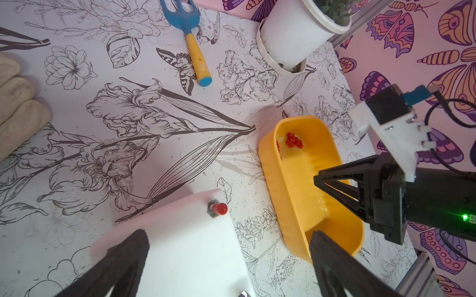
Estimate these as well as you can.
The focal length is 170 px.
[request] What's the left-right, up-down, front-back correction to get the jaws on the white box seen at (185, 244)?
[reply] Left by 3.7 centimeters, down by 4.4 centimeters, forward by 2.7 centimeters.
